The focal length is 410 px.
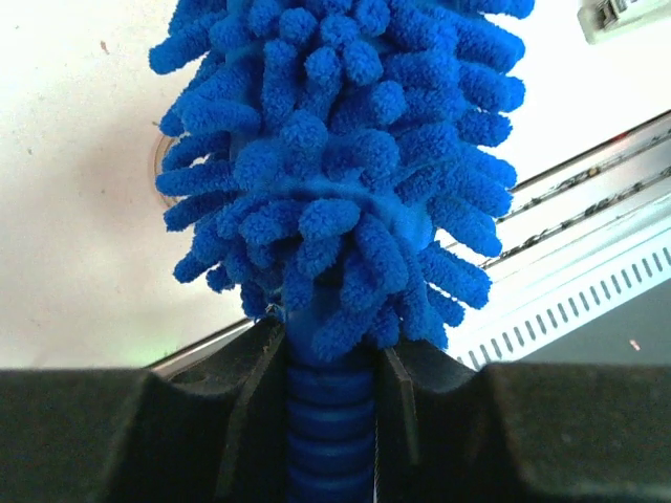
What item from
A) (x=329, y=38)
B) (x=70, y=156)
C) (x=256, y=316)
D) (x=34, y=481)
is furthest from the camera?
(x=70, y=156)

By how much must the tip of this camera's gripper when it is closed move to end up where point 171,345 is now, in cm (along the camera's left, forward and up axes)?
(12.5, 16.8, -5.5)

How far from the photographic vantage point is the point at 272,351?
92 millimetres

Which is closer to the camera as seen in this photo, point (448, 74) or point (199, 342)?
point (448, 74)

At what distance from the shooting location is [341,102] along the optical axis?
0.309 feet

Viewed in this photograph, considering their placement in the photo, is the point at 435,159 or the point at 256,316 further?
the point at 256,316

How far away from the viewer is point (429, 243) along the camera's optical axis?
11.1 centimetres

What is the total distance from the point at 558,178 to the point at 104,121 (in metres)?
0.373

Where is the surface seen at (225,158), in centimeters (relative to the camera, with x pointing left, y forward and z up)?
(2.9, 11.0, 2.5)

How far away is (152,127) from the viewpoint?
0.316 meters

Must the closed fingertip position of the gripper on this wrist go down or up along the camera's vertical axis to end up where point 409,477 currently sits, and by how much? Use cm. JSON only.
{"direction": "down", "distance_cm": 1.9}

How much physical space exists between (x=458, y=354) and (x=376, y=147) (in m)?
0.291

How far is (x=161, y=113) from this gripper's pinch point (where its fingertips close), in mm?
248

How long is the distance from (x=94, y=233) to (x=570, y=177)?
392 mm

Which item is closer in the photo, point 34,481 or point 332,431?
point 34,481

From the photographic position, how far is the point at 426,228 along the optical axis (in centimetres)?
10.8

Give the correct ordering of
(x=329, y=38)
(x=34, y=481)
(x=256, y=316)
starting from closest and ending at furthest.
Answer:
(x=34, y=481) → (x=329, y=38) → (x=256, y=316)

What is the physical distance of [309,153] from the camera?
0.093 metres

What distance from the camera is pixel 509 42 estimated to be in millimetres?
96

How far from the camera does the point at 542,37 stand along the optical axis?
350 mm

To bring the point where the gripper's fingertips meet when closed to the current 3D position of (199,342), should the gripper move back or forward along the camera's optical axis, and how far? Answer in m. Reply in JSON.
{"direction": "forward", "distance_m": 0.171}

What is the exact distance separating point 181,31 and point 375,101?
0.056 m

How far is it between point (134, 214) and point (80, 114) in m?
0.086

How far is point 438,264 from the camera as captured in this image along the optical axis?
107 millimetres

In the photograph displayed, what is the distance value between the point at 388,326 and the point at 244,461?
48 millimetres

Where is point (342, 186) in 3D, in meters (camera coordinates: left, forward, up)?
(-0.002, 0.095, 0.015)

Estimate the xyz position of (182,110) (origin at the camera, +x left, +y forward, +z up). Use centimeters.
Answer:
(3.6, 9.7, 3.3)
